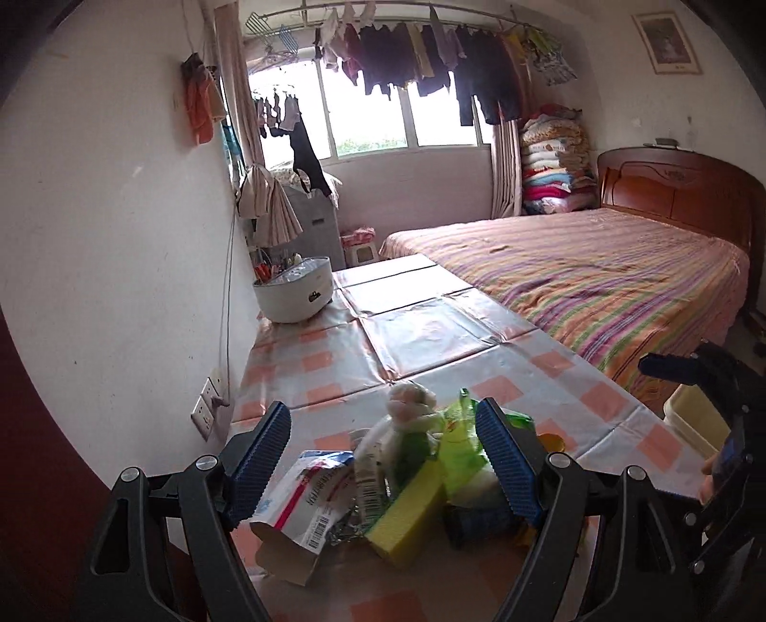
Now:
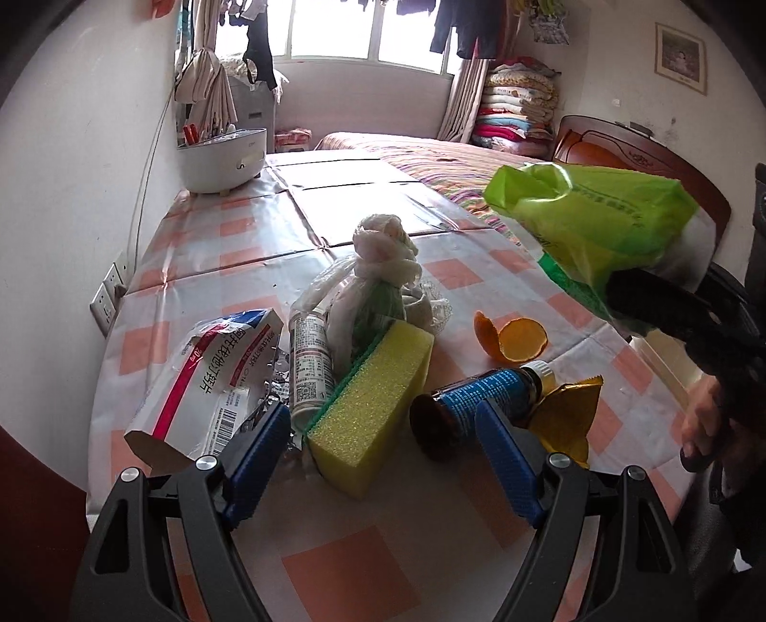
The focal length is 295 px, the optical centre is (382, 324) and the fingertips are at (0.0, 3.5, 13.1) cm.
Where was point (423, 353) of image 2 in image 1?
[438, 482]
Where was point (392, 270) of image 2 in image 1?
[415, 425]
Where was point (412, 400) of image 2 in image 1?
[441, 511]
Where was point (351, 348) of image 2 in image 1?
[394, 479]
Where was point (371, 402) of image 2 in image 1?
[405, 514]
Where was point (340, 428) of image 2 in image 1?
[384, 531]
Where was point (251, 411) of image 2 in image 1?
[339, 516]
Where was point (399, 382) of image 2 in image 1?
[423, 501]
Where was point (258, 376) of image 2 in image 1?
[347, 496]
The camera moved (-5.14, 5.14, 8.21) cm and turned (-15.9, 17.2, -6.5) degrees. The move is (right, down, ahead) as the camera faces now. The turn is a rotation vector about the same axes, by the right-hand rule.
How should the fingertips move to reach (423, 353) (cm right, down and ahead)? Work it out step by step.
Match in image 1: (438, 482)
Lens distortion: too large to triangulate
Depth ≈ 15.5 cm
Right of the camera = (x − centre x) × depth ÷ focal length = (423 − 382) × 15.5 ÷ 295 = 2.2 cm
Down from the camera = (y − centre y) × depth ÷ focal length = (353 − 324) × 15.5 ÷ 295 = 1.5 cm
Offset = (right, down, depth) − fingertips = (2.2, 1.5, 15.5) − (0.0, 3.5, 13.1) = (2.2, -2.0, 2.4) cm
Between the fingers? no
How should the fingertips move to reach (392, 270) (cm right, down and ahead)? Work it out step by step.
Match in image 1: (415, 425)
Lens distortion: too large to triangulate
Depth ≈ 18.4 cm
Right of the camera = (x − centre x) × depth ÷ focal length = (392 − 382) × 18.4 ÷ 295 = 0.6 cm
Down from the camera = (y − centre y) × depth ÷ focal length = (270 − 324) × 18.4 ÷ 295 = -3.4 cm
Offset = (right, down, depth) − fingertips = (0.6, -3.4, 18.4) − (0.0, 3.5, 13.1) = (0.6, -6.9, 5.3) cm
Between the fingers? no
